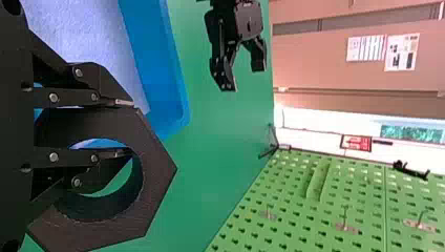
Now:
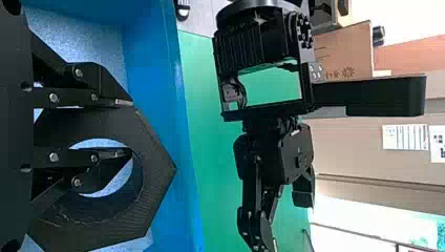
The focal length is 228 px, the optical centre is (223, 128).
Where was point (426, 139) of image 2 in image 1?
[384, 49]
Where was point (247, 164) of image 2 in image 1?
[213, 28]
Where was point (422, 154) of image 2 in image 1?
[378, 64]
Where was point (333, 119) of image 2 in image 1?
[304, 34]
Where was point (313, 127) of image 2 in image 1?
[285, 43]
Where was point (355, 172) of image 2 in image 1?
[320, 85]
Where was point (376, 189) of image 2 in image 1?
[337, 98]
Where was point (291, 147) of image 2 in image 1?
[243, 16]
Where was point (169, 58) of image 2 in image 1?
out of view
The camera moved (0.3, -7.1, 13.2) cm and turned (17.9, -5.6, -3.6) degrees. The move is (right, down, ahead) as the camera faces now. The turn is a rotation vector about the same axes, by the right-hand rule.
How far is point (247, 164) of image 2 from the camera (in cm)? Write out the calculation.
Same point in image 1: (213, 28)
Lens distortion: small
Without the rotation = (213, 28) rotated by (-17.9, 5.6, 3.6) degrees = (239, 105)
Parallax in y = 105 - 164 = -59 px
Pixels from centre = 105 - 128 = -23 px
Depth = (focal length * move down - pixels from centre * move ahead) / parallax = (228 * (-7.1) - (-23) * 13.2) / (-59) = (-1618.8 - (-303.6)) / (-59) = -1315.2 / (-59) = 22.3 cm
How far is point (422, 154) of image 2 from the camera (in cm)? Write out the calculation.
Same point in image 1: (378, 64)
Lens distortion: small
Without the rotation = (378, 64) rotated by (-17.9, 5.6, 3.6) degrees = (409, 146)
Parallax in x = 409 - 422 = -13 px
Pixels from centre = 409 - 223 = 186 px
Depth = (focal length * move right - pixels from centre * move ahead) / parallax = (228 * 0.3 - 186 * 13.2) / (-13) = (68.4 - 2455.2) / (-13) = -2386.8 / (-13) = 183.6 cm
